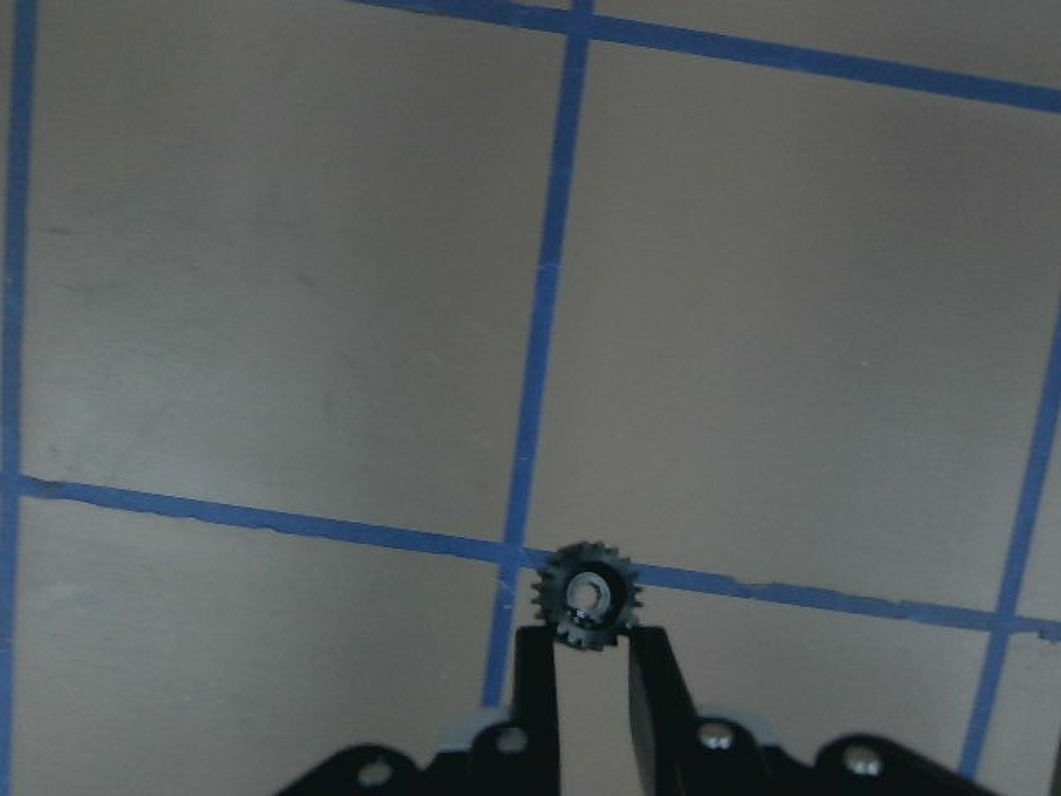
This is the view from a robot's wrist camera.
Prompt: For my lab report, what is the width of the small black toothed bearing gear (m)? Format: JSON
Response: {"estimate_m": 0.020}

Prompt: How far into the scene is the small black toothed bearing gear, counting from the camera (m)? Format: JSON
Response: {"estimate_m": 0.163}

